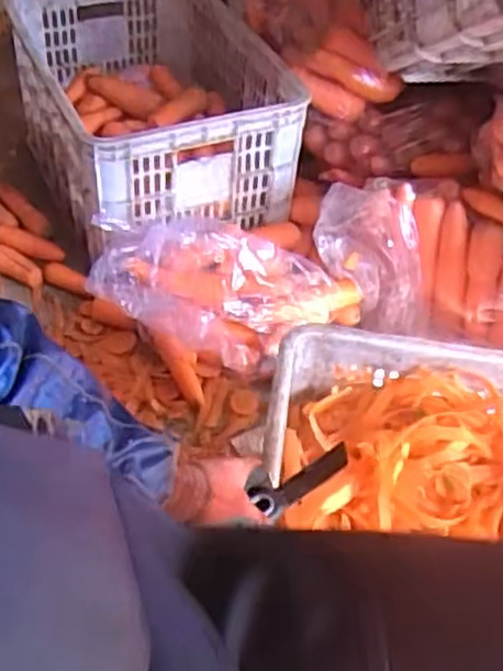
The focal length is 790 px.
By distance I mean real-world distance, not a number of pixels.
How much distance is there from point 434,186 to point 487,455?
1.671 feet

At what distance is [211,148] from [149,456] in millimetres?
717

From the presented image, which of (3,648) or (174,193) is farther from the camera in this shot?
(174,193)

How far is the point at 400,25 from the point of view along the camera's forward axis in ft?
3.36

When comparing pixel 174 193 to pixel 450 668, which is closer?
pixel 450 668

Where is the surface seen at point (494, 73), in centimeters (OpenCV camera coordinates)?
(35.0, -38.0, 113.2)

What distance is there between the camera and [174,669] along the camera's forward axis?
33.0 centimetres

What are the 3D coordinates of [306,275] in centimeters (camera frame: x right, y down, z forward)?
(8.1, -9.0, 115.9)

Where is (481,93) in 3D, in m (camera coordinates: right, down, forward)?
(0.345, -0.365, 1.182)

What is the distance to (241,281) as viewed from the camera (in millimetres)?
1127

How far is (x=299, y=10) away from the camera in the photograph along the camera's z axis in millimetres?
1301

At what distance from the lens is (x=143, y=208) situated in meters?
1.17

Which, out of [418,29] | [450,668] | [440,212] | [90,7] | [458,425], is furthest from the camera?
[90,7]

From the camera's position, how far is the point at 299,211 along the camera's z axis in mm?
1376

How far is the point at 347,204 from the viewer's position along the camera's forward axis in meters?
1.15

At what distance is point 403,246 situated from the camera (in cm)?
117.7

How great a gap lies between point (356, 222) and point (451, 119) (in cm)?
22.6

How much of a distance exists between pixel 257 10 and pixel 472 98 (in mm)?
465

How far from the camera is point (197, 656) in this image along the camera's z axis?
334 millimetres

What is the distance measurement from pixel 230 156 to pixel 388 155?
0.26 metres

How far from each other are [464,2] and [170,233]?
479 millimetres

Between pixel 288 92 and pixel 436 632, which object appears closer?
pixel 436 632

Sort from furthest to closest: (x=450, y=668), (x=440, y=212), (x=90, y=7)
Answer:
(x=90, y=7) → (x=440, y=212) → (x=450, y=668)
